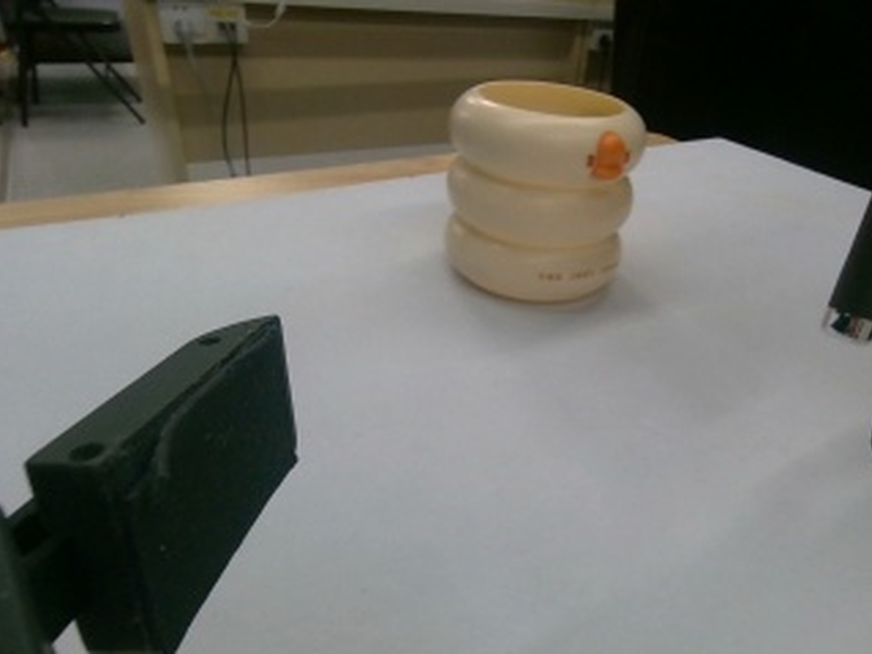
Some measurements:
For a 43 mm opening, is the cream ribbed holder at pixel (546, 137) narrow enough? No
